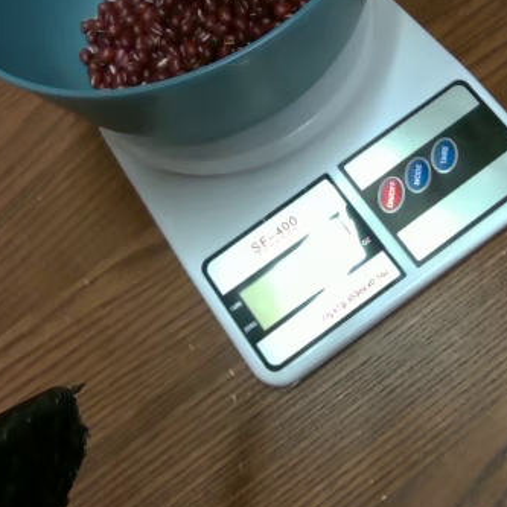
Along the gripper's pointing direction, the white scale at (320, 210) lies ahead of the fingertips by 0.12 m.
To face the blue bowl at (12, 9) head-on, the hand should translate 0.13 m to the left and 0.07 m up.
